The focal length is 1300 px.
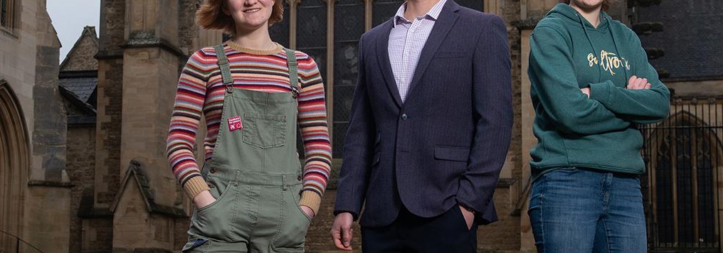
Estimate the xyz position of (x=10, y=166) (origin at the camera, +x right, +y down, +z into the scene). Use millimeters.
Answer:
(-5404, 625, 19761)

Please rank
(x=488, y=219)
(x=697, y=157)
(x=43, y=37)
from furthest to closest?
(x=697, y=157) > (x=43, y=37) > (x=488, y=219)

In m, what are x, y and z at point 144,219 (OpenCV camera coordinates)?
(-3.63, 1.56, 21.71)

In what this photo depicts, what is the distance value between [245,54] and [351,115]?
0.43m

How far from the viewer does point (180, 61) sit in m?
23.4

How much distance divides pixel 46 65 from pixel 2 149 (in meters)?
1.75

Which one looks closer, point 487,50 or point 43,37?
point 487,50

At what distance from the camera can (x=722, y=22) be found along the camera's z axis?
38563 millimetres

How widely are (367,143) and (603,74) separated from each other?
824mm

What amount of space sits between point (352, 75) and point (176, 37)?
10.6ft

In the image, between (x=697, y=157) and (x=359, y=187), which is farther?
(x=697, y=157)

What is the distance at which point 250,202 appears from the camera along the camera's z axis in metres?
4.15

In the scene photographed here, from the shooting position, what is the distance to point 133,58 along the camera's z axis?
22330 mm

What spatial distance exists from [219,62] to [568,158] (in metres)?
1.18

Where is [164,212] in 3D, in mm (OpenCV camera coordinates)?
(-3365, 1467, 22108)

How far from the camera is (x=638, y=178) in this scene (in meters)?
4.25

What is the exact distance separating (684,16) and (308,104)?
35787mm

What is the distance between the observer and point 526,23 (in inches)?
824

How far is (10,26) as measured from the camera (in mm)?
19623

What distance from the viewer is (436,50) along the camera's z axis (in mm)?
4146

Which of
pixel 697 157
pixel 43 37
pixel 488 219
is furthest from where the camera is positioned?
pixel 697 157

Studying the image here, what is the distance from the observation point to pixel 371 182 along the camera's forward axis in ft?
13.5
